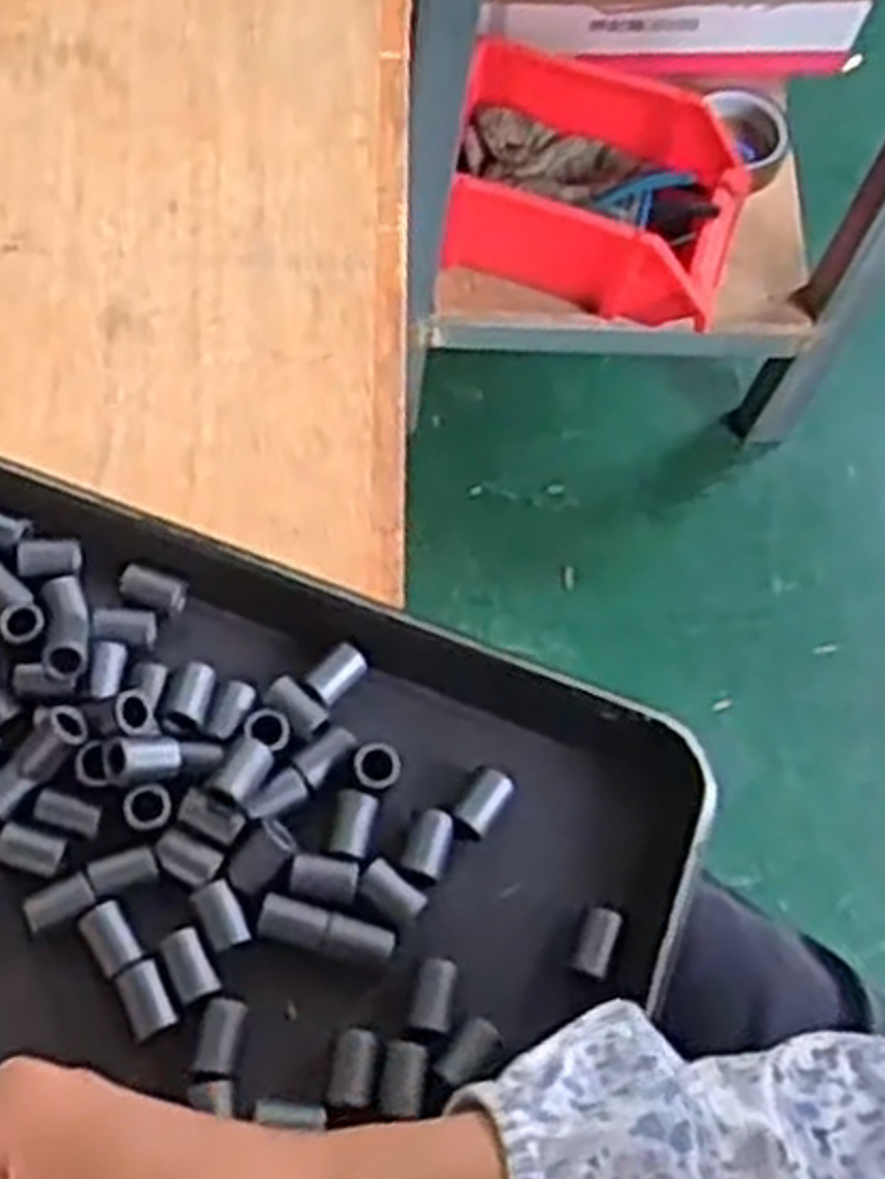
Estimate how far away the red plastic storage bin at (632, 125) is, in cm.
119.0
